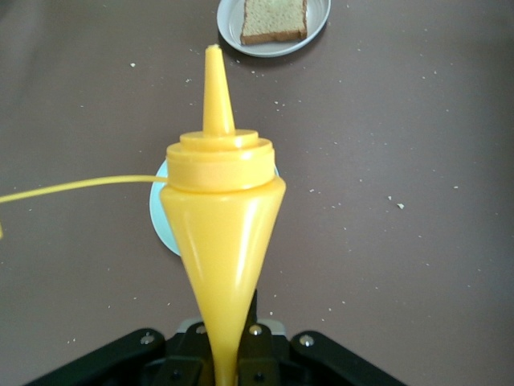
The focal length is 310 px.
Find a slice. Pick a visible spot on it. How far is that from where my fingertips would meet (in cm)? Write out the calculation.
Where the fingertips would meet: pixel (238, 307), depth ≈ 16.4 cm
Slice: pixel (271, 20), depth ≈ 53.3 cm
Ahead = object depth − fingertip depth = 53.3 − 16.4 = 36.9 cm
Right of the fingertips ≈ 3.3 cm
Down from the fingertips ≈ -36.0 cm
Straight-line distance = √(ahead² + right² + down²) = √(36.9² + 3.3² + (-36.0)²) = 51.7 cm
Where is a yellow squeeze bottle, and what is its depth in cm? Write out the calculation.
Position in the image: (222, 195)
Edge pixels: (172, 230), (282, 197)
Span in the image = √((282 − 172)² + (230 − 197)²) = 115 px
Actual span ≈ 4.0 cm
Depth = focal length × actual span / span in the image = 310 × 4.0 / 115 = 10.8 cm
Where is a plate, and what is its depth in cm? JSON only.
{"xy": [229, 27], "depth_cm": 55.6}
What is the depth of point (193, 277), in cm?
11.2
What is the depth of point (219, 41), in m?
0.570
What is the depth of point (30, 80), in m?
0.629
